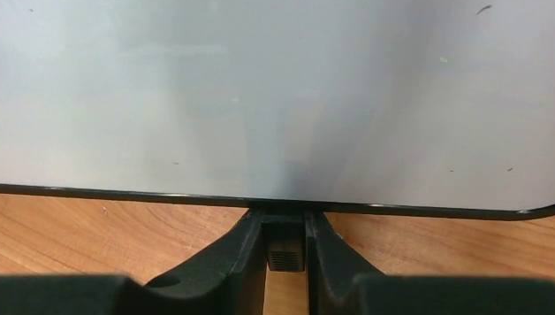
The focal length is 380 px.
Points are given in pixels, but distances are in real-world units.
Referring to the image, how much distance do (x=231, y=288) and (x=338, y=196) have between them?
6.0 cm

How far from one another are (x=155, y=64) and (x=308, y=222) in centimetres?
6.4

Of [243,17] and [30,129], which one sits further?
[30,129]

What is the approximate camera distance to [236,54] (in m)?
0.084

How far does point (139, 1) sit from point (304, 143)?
0.053 metres

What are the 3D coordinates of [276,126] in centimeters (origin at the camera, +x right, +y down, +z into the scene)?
(0.0, -0.8, 10.2)

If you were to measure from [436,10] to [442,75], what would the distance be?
0.66 inches

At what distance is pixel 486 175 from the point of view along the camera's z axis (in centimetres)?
10.7

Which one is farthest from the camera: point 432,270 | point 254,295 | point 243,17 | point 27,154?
point 432,270

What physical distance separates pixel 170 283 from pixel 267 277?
85mm

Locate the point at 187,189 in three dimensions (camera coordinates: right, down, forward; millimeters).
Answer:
(-30, 11, 130)

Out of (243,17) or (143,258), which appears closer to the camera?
(243,17)

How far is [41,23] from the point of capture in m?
0.084

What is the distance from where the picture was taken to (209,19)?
78 mm

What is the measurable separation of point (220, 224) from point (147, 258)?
3.5cm

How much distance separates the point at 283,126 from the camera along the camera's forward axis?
0.332 feet

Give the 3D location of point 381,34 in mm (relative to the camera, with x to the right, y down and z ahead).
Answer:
(21, -25, 77)

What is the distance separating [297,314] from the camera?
0.151 meters

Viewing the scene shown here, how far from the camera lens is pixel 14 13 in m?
0.082

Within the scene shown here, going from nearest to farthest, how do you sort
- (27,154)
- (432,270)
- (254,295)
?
(254,295), (27,154), (432,270)

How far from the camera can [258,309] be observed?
0.369ft

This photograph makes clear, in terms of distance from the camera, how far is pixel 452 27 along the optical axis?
0.074 m

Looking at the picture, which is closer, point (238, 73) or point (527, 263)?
point (238, 73)
